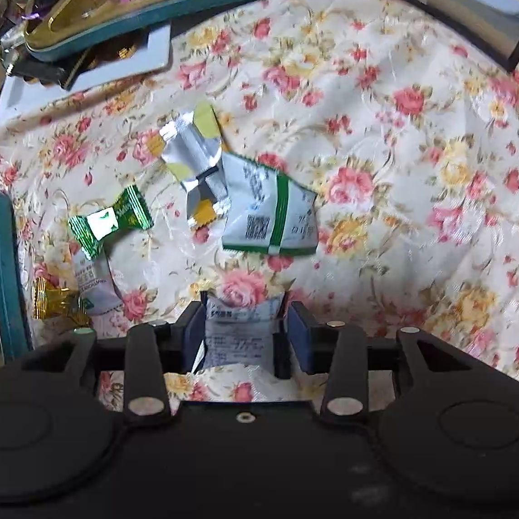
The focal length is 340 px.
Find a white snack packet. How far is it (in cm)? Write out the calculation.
Location: (271, 217)
Opposite edges: (269, 167), (270, 254)
Size in the image = sqrt((270 - 269)**2 + (254 - 167)**2) = 87 px
Physical size ~ 4.7 cm
Distance = focal length * physical size / size in the image = 340 * 4.7 / 87 = 18.4 cm
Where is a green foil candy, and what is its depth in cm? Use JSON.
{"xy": [129, 212], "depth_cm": 22.9}
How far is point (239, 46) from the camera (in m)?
0.232
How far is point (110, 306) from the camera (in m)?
0.229
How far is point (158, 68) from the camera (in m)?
0.239
